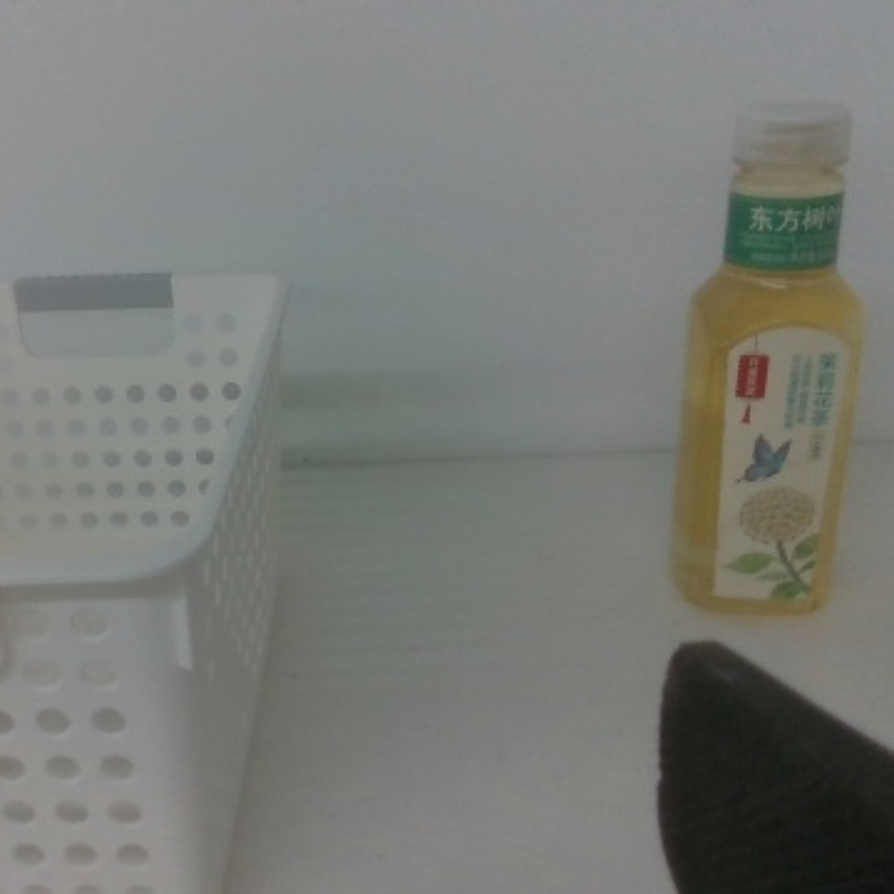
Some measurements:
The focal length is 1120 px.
1. Determine the axial distance between the fingertips and the bottle near <776, 309>.
Something like 32cm.
2. how far left or right do the fingers have to go to be in line with the bottle near <776, 309>
About 18cm to the right.
